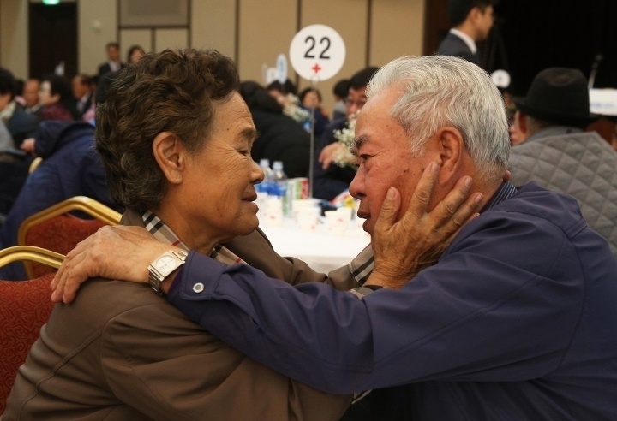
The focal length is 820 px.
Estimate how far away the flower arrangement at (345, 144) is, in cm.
458.6
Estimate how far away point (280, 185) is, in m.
4.117
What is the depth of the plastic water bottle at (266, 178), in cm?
425.8
